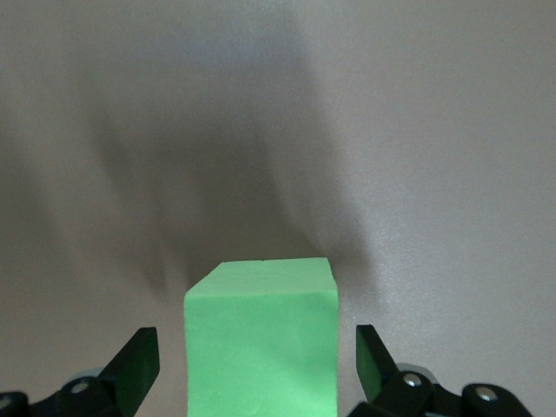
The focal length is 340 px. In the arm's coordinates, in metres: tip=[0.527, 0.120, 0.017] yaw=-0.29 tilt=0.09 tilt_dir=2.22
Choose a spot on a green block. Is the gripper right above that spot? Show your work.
Green block: pixel (261, 317)
Spot straight below the gripper: (257, 332)
Gap right in the image ≈ 0.008 m
Gap up in the image ≈ 0.023 m
Image right, in the arm's axes = (cos(yaw), sin(yaw)) = (cos(-0.29), sin(-0.29)) = (0.958, -0.286)
Image up, in the arm's axes = (-sin(yaw), cos(yaw)) = (0.286, 0.958)
Move = gap right · image right + gap up · image up = 0.008 · (0.958, -0.286) + 0.023 · (0.286, 0.958) = (0.014, 0.020) m
Target = tip + move = (0.527, 0.120) + (0.014, 0.020) = (0.541, 0.140) m
Distance to move = √(0.014² + 0.020²) = 0.024 m
Lined up (within 0.02 m)? 0.024 ≥ 0.02, so no
